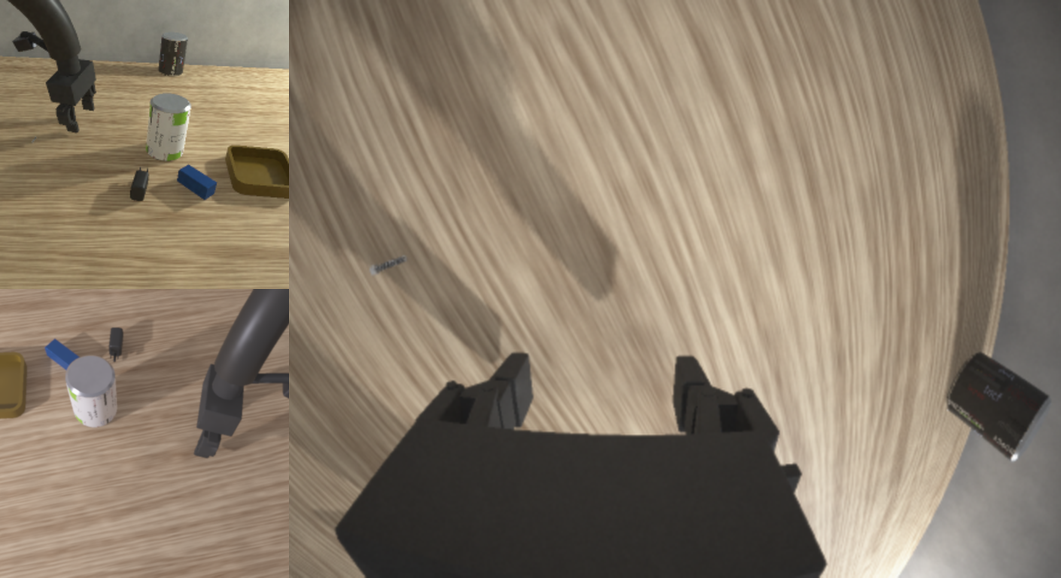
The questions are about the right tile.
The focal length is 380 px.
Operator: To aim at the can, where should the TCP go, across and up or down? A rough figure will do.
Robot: 0.36 m to the right and 0.08 m down.
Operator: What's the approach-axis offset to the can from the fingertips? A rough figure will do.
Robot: 0.03 m.
